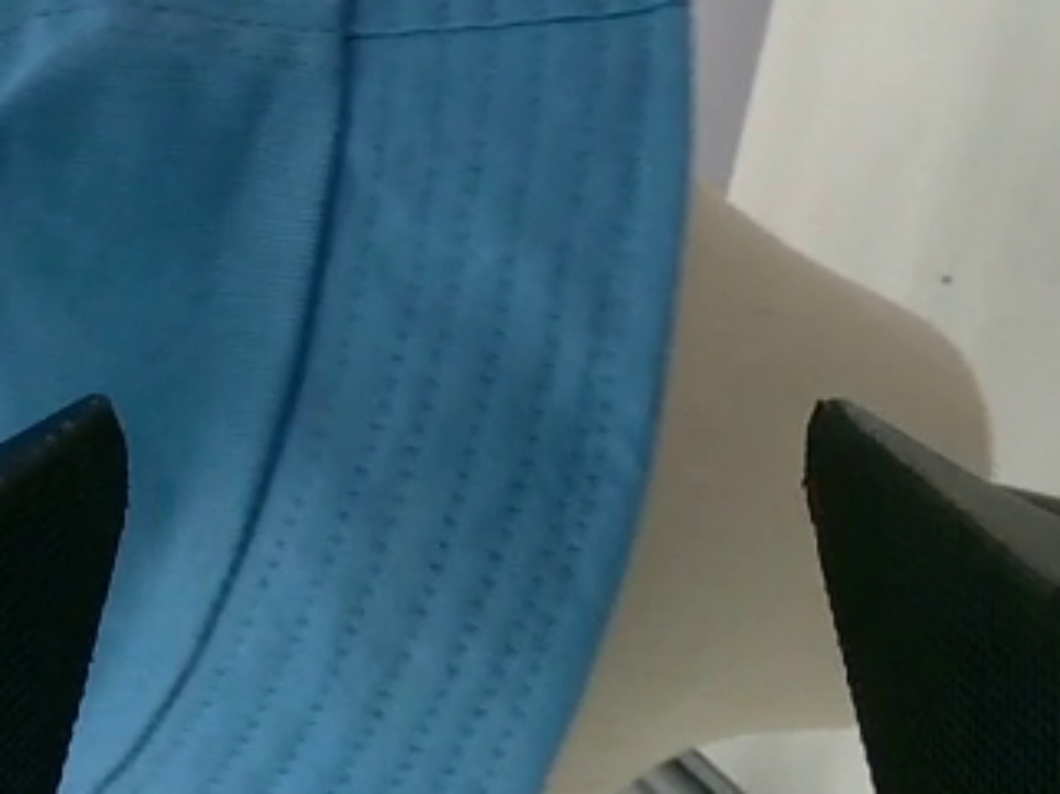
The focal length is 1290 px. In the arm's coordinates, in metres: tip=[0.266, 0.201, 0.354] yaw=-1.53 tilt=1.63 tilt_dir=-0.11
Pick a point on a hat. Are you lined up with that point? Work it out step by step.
Hat: at (287, 149)
Going straight down, the gripper lands: right of the image
Gap right in the image ≈ -0.009 m
Gap up in the image ≈ 0.050 m
Image right, in the arm's axes = (cos(yaw), sin(yaw)) = (cos(-1.53), sin(-1.53)) = (0.041, -0.999)
Image up, in the arm's axes = (-sin(yaw), cos(yaw)) = (0.999, 0.041)
Move = gap right * image right + gap up * image up = -0.009 * (0.041, -0.999) + 0.050 * (0.999, 0.041) = (0.050, 0.011) m
Target = tip + move = (0.266, 0.201) + (0.050, 0.011) = (0.316, 0.212) m
Length of the move = sqrt(0.050^2 + 0.011^2) = 0.051 m
Lined up (within 0.02 m)? 0.051 >= 0.02, so no
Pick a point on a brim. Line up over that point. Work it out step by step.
Brim: at (375, 707)
Going straight down, the gripper lands: right of the image
Gap right in the image ≈ -0.060 m
Gap up in the image ≈ -0.005 m
Image right, in the arm's axes = (cos(yaw), sin(yaw)) = (cos(-1.53), sin(-1.53)) = (0.041, -0.999)
Image up, in the arm's axes = (-sin(yaw), cos(yaw)) = (0.999, 0.041)
Move = gap right * image right + gap up * image up = -0.060 * (0.041, -0.999) + (-0.005) * (0.999, 0.041) = (-0.007, 0.060) m
Target = tip + move = (0.266, 0.201) + (-0.007, 0.060) = (0.259, 0.261) m
Length of the move = sqrt((-0.007)^2 + 0.060^2) = 0.060 m
Lined up to begin with (within 0.02 m)? 0.060 >= 0.02, so no
